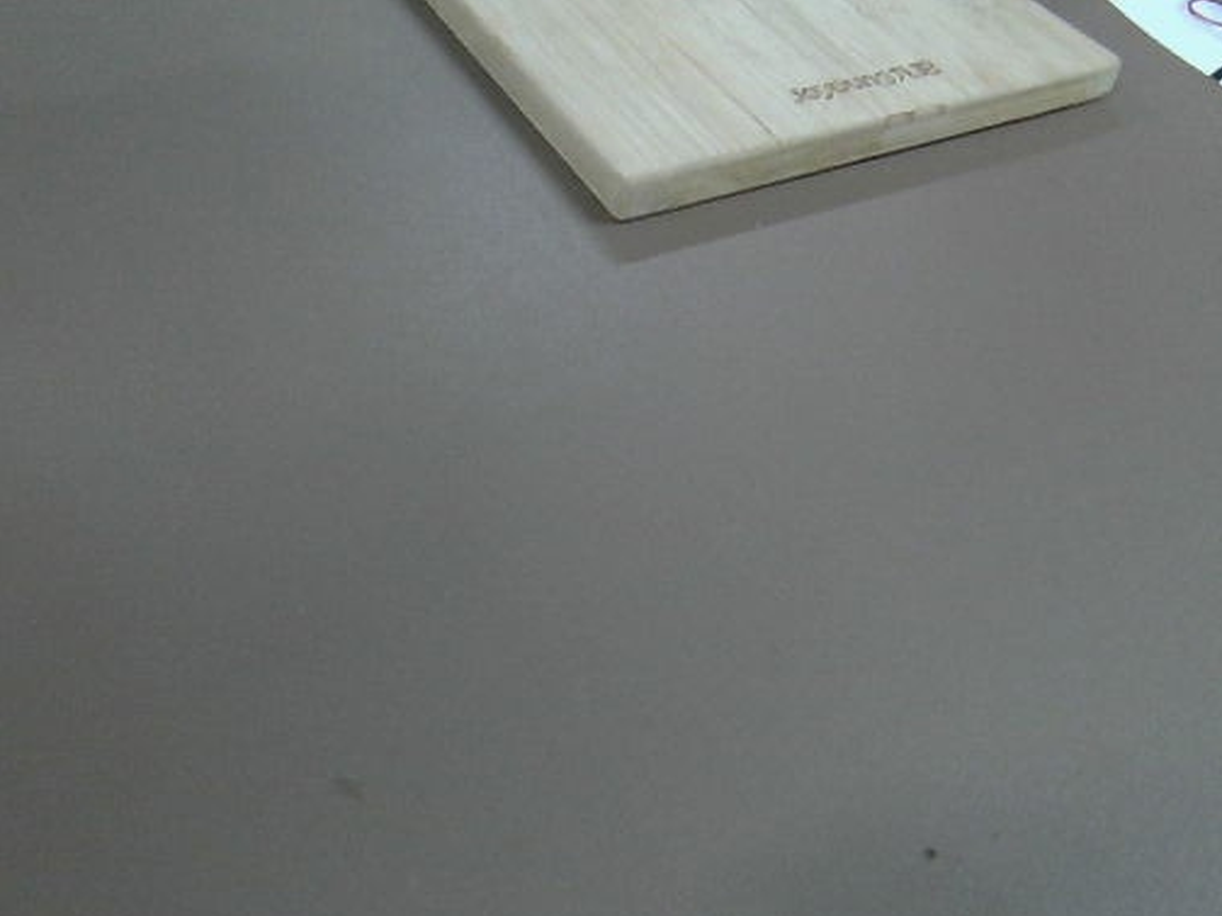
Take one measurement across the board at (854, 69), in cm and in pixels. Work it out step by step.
True size ~ 25.5 cm
Endpoints: (487, 69), (1116, 69)
Apparent size = 1116 - 487 = 629 px
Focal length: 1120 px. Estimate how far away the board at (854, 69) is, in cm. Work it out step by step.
Distance from the camera = focal length * true size / apparent size = 1120 * 25.5 / 629 = 45.4 cm
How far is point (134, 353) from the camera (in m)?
0.314
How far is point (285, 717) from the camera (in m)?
0.248
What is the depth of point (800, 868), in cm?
23.9
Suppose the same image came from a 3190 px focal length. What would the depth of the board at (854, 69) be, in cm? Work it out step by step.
Distance from the camera = focal length * true size / apparent size = 3190 * 25.5 / 629 = 129.3 cm
